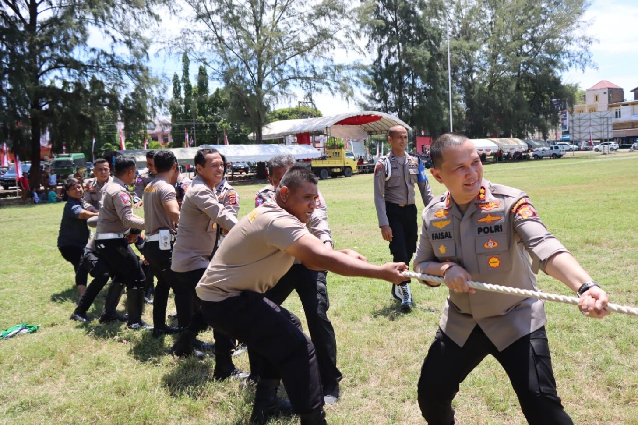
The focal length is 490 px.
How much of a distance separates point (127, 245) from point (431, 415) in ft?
14.5

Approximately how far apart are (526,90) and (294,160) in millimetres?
56622

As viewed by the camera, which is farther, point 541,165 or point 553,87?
point 553,87

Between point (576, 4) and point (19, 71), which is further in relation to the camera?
point (576, 4)

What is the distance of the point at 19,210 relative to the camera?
23.2 m

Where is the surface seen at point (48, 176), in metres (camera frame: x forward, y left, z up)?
(30.83, 16.81, 2.25)

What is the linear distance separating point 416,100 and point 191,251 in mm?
50222

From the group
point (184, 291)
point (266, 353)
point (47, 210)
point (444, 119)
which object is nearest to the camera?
point (266, 353)

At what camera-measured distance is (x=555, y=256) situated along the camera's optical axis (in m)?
2.24

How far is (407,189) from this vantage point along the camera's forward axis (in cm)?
592

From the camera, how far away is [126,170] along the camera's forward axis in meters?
6.17

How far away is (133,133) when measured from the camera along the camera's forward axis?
31433 mm

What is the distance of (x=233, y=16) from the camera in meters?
37.9

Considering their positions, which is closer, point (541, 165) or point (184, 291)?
point (184, 291)

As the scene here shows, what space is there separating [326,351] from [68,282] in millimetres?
6249

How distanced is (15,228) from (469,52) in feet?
159

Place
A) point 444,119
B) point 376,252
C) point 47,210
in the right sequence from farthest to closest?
point 444,119, point 47,210, point 376,252

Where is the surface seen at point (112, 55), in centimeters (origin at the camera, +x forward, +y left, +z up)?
(3006, 1255, 951)

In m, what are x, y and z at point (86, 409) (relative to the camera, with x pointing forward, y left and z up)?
(3.97, 1.86, -1.58)

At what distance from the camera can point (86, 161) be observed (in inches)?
1777

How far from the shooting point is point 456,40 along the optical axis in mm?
52538

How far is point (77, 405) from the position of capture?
402cm

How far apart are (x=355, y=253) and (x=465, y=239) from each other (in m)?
0.66
